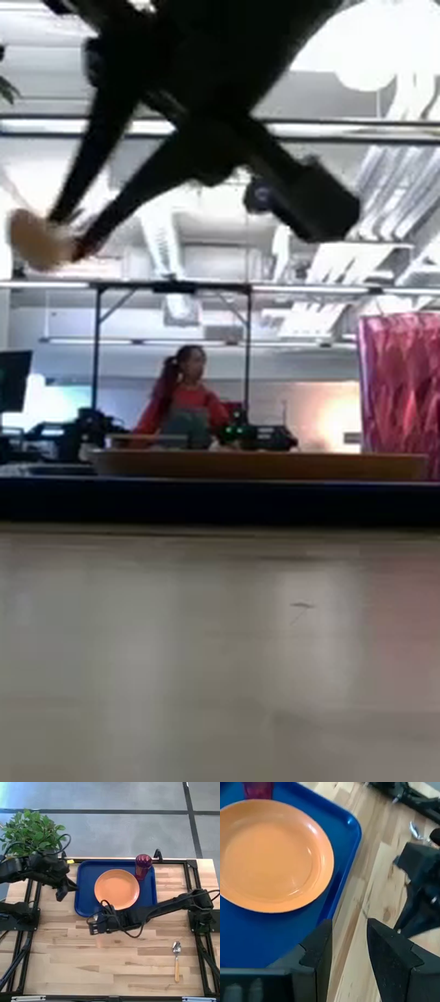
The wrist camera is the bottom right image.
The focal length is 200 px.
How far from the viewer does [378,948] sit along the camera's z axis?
0.281ft

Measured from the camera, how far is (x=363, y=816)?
56.5 centimetres

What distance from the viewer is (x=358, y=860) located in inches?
19.45

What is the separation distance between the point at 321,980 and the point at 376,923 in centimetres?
4.4

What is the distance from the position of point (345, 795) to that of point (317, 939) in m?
0.583

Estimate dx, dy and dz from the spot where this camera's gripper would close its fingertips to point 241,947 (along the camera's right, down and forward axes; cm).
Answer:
(-16.1, 7.3, 22.6)

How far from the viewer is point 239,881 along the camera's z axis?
1.197 feet

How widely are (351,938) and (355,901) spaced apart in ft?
0.280

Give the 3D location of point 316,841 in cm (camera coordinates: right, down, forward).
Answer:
(-3.0, -11.2, 44.4)

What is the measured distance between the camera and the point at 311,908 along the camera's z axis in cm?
40.3

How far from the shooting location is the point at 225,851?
1.244 ft

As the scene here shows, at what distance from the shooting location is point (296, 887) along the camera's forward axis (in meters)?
0.401

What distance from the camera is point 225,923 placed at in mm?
341

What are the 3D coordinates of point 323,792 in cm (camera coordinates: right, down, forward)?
(-1.7, -27.6, 55.0)

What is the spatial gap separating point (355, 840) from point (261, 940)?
0.312 meters

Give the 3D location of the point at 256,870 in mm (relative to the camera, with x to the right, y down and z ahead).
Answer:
(-142, -41, 388)

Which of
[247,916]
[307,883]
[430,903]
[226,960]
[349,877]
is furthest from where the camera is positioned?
[349,877]

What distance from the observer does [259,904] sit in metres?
0.344

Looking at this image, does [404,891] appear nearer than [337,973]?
No

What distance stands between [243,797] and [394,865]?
404mm

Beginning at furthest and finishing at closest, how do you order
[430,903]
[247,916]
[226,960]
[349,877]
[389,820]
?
[389,820] → [349,877] → [247,916] → [226,960] → [430,903]

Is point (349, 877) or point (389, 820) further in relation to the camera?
point (389, 820)

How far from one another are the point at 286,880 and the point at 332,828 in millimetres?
200

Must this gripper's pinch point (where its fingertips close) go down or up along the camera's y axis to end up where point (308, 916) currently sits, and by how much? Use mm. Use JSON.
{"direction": "down", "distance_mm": 29}

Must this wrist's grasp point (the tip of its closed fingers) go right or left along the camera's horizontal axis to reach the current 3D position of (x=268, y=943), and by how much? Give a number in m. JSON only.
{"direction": "left", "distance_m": 0.120}

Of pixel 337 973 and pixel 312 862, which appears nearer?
pixel 337 973

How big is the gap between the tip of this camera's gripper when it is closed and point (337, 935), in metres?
0.298
